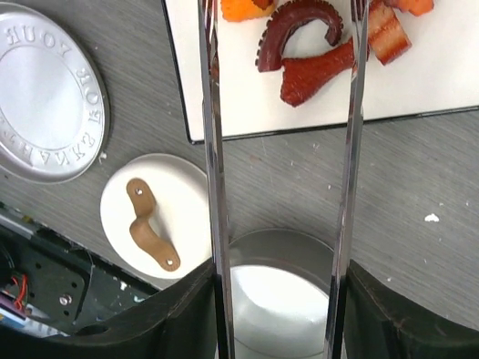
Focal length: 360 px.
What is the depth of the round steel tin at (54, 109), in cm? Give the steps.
True size ≈ 13.0 cm
Edges: (54, 23), (54, 182)
Apparent size = 182 - 23 = 159 px
Depth = focal length × true size / apparent size = 360 × 13.0 / 159 = 29.4 cm
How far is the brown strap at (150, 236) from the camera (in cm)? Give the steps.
True size ≈ 7.9 cm
Edges: (128, 181), (164, 270)
Apparent size = √((164 - 128)² + (270 - 181)²) = 96 px
Depth = focal length × true size / apparent size = 360 × 7.9 / 96 = 29.6 cm
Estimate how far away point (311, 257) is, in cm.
27.4
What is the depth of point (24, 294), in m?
0.37
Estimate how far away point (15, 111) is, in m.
0.30
